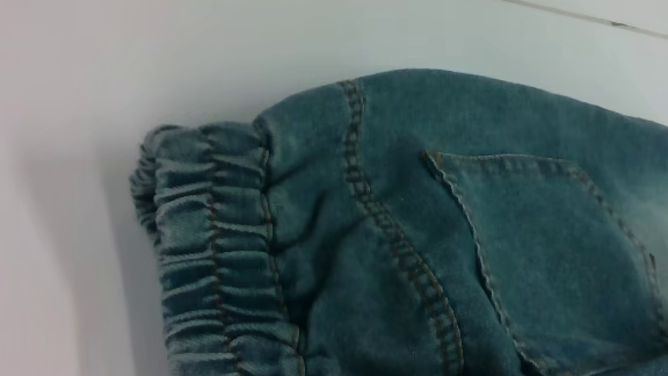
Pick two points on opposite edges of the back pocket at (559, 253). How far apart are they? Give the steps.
True size ≈ 11.0 cm
Opposite edges: (516, 156), (611, 368)
Size in pixels = √((611 − 516)² + (368 − 156)²) = 232 px
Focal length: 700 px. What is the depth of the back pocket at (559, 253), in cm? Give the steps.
Distance from the camera = focal length × true size ÷ size in pixels = 700 × 11.0 ÷ 232 = 33.2 cm
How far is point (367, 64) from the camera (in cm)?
33.7
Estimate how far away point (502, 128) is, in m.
0.35
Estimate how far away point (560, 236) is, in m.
0.34
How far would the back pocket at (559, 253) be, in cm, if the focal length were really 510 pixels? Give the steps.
Distance from the camera = focal length × true size ÷ size in pixels = 510 × 11.0 ÷ 232 = 24.2 cm
